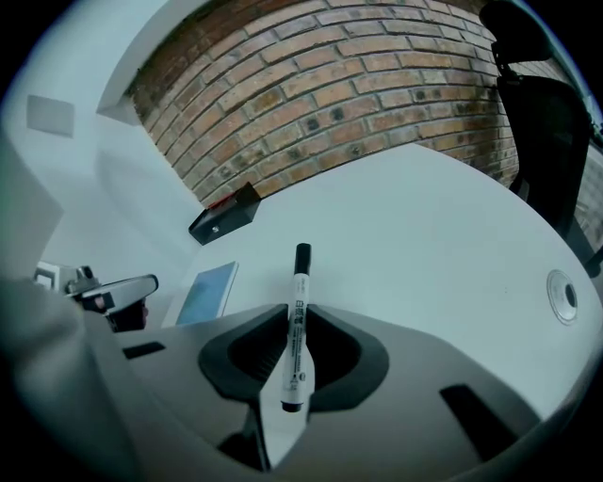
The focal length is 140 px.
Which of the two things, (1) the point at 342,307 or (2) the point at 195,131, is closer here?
(1) the point at 342,307

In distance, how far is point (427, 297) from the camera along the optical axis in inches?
4.24

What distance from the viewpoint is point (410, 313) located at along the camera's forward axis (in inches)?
4.20

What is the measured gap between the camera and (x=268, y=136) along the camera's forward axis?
368 mm

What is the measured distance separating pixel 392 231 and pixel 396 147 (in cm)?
38.1

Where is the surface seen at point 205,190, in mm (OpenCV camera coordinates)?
(-364, -180, 476)

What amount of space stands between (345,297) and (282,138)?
0.438m

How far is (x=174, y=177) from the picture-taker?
0.415 m

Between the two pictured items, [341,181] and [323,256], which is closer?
[323,256]

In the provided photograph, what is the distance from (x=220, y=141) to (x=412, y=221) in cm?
53.5

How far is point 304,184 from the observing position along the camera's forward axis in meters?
0.425

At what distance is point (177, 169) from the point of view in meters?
0.412

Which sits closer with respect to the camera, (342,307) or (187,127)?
(342,307)

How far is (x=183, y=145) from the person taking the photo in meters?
0.357

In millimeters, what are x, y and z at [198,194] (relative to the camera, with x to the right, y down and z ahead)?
(-405, -171, 483)

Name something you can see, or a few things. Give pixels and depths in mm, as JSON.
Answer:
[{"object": "marker", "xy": [299, 282], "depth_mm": 131}]

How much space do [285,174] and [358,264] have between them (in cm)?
38.5

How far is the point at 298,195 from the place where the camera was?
0.391 meters
